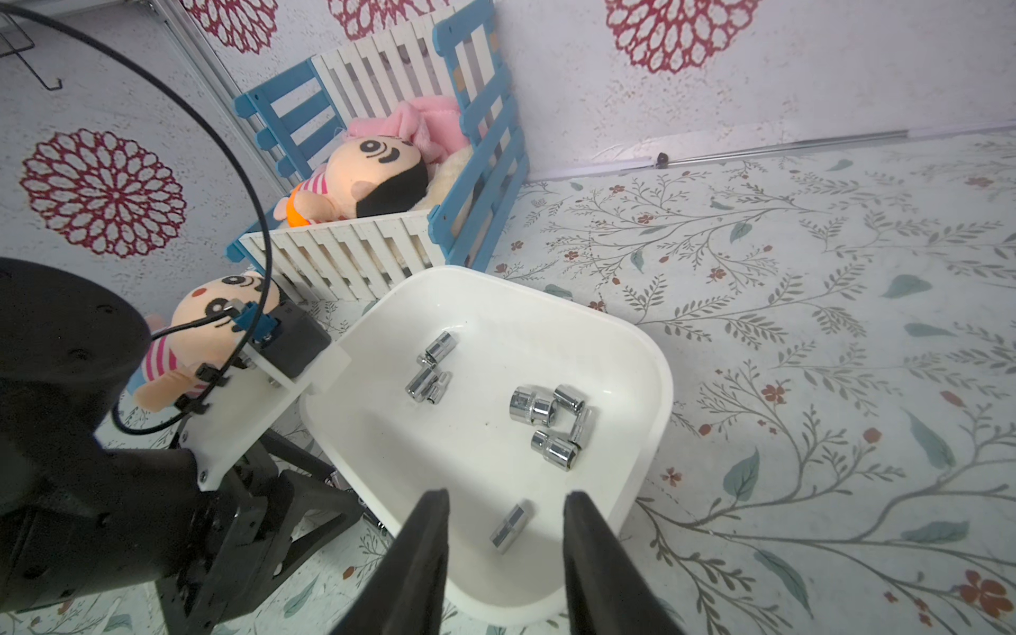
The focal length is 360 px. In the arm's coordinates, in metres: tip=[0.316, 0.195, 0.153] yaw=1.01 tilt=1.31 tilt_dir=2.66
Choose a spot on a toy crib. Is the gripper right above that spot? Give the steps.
Toy crib: at (344, 259)
Where the gripper would land: (558, 589)
Error right in the picture ≈ -0.214 m
Error up in the picture ≈ 0.300 m
Picture right, in the arm's axes = (cos(yaw), sin(yaw)) = (cos(1.01), sin(1.01)) = (0.532, 0.847)
Picture up, in the arm's axes = (-sin(yaw), cos(yaw)) = (-0.847, 0.532)
Move = error right · picture right + error up · picture up = -0.214 · (0.532, 0.847) + 0.300 · (-0.847, 0.532) = (-0.368, -0.022) m
New position = tip + move = (0.316, 0.195) + (-0.368, -0.022) = (-0.052, 0.173) m
Distance to move = √((-0.368)² + (-0.022)²) = 0.369 m
Lined up (within 0.02 m)? 0.369 ≥ 0.02, so no
